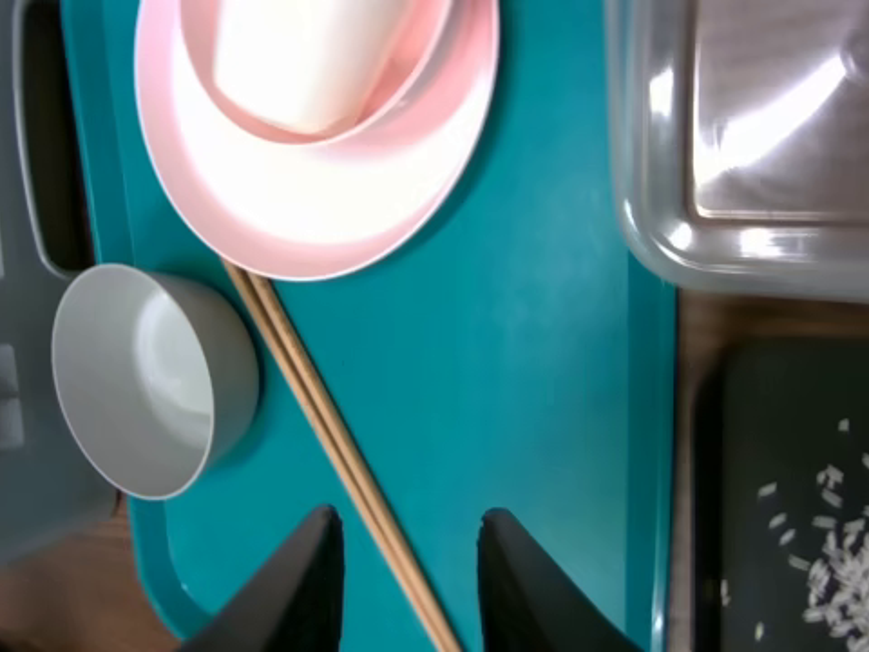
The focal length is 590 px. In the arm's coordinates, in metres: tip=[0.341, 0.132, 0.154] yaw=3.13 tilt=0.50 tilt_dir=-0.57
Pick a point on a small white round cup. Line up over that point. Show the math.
Small white round cup: at (152, 354)
Spot straight below the gripper: (576, 349)
Error right in the picture ~ -0.240 m
Error up in the picture ~ -0.026 m
Picture right, in the arm's axes = (cos(yaw), sin(yaw)) = (cos(3.13), sin(3.13)) = (-1.000, 0.012)
Picture up, in the arm's axes = (-sin(yaw), cos(yaw)) = (-0.012, -1.000)
Move = error right * picture right + error up * picture up = -0.240 * (-1.000, 0.012) + (-0.026) * (-0.012, -1.000) = (0.240, 0.023) m
New position = tip + move = (0.341, 0.132) + (0.240, 0.023) = (0.581, 0.155) m
Distance to move = sqrt(0.240**2 + 0.023**2) = 0.241 m
Lined up to begin with (within 0.02 m)? 0.241 >= 0.02, so no
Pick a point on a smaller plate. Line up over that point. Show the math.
Smaller plate: at (301, 210)
Spot straight below the gripper: (576, 349)
Error right in the picture ~ -0.129 m
Error up in the picture ~ 0.056 m
Picture right, in the arm's axes = (cos(yaw), sin(yaw)) = (cos(3.13), sin(3.13)) = (-1.000, 0.012)
Picture up, in the arm's axes = (-sin(yaw), cos(yaw)) = (-0.012, -1.000)
Move = error right * picture right + error up * picture up = -0.129 * (-1.000, 0.012) + 0.056 * (-0.012, -1.000) = (0.128, -0.058) m
New position = tip + move = (0.341, 0.132) + (0.128, -0.058) = (0.469, 0.074) m
Distance to move = sqrt(0.128**2 + (-0.058)**2) = 0.141 m
Lined up to begin with (within 0.02 m)? 0.141 >= 0.02, so no
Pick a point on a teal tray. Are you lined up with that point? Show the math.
Teal tray: at (491, 343)
Spot straight below the gripper: (576, 349)
Error right in the picture ~ -0.035 m
Error up in the picture ~ -0.001 m
Picture right, in the arm's axes = (cos(yaw), sin(yaw)) = (cos(3.13), sin(3.13)) = (-1.000, 0.012)
Picture up, in the arm's axes = (-sin(yaw), cos(yaw)) = (-0.012, -1.000)
Move = error right * picture right + error up * picture up = -0.035 * (-1.000, 0.012) + (-0.001) * (-0.012, -1.000) = (0.035, 0.001) m
New position = tip + move = (0.341, 0.132) + (0.035, 0.001) = (0.376, 0.133) m
Distance to move = sqrt(0.035**2 + 0.001**2) = 0.035 m
Lined up (within 0.02 m)? 0.035 >= 0.02, so no
